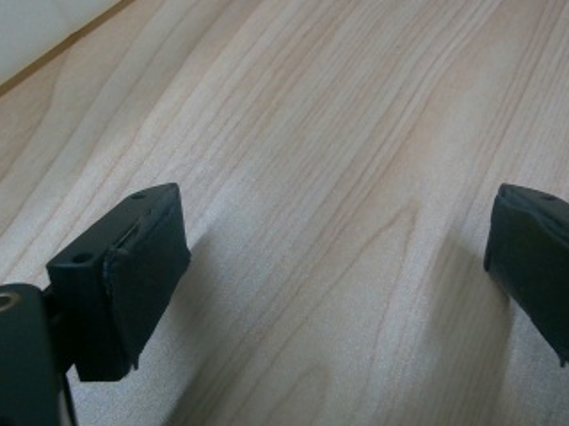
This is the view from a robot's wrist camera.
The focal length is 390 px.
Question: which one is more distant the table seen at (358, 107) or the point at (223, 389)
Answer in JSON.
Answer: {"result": "table seen at (358, 107)"}

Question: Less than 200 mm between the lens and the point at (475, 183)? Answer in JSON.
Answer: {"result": true}

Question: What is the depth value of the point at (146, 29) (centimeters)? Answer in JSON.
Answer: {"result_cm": 14.1}

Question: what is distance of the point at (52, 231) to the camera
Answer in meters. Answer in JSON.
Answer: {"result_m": 0.109}

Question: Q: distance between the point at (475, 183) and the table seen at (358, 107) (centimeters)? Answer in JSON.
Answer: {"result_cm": 4.3}

